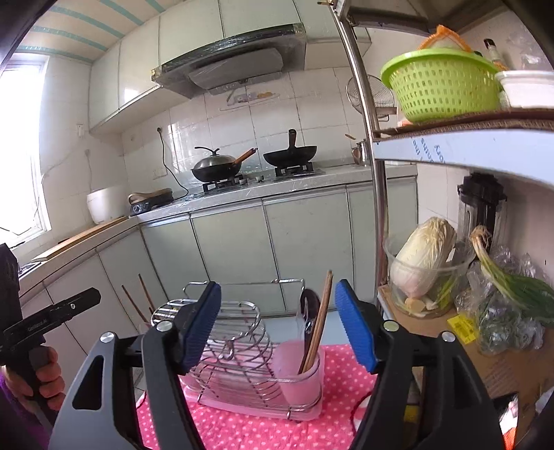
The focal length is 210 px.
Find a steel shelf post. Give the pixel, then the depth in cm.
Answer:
(379,207), 48.8 cm

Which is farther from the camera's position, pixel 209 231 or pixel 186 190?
pixel 186 190

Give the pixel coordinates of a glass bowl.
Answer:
[426, 262]

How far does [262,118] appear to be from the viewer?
4.516 ft

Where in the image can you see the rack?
(235, 346)

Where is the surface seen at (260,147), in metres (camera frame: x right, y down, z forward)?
(-0.122, -0.579, 1.441)

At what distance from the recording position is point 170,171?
1.542 m

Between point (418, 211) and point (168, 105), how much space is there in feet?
6.080

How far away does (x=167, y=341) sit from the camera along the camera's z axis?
6.8 cm

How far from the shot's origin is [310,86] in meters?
1.269

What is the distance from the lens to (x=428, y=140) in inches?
8.55

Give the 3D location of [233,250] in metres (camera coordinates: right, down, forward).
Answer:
(-0.231, 0.110, 1.081)

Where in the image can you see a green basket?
(440, 82)

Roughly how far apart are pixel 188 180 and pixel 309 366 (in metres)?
1.623

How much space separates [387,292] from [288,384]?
396 millimetres

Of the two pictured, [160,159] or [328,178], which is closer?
[328,178]

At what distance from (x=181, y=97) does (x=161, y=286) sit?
1.357m

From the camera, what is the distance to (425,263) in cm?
36.7

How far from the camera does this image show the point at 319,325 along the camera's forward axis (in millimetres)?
215

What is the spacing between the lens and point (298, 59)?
1.080m

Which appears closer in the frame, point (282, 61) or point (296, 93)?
point (282, 61)

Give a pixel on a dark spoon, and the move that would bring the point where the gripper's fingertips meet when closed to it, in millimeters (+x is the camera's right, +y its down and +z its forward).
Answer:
(309, 301), offset (36, 50, 112)
